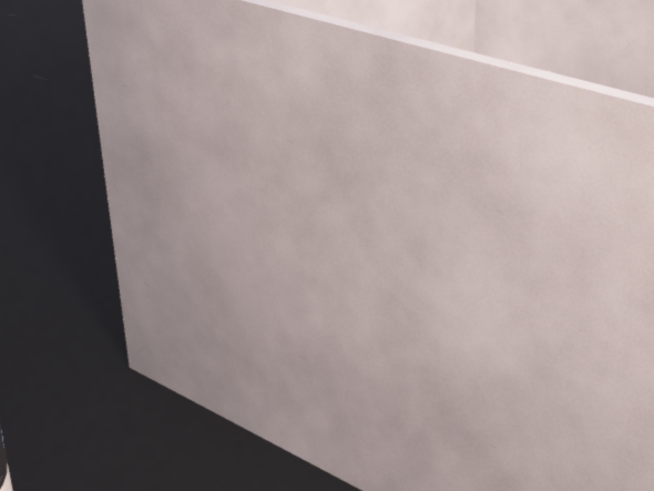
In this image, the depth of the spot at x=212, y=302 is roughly 63.4 centimetres.
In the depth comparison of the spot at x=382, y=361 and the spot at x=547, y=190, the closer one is the spot at x=547, y=190.
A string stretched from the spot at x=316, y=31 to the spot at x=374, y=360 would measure 14.3 centimetres.
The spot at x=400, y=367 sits 55.9 centimetres from the camera.
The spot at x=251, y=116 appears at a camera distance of 56.4 centimetres.
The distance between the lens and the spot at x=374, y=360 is 56.9 centimetres.
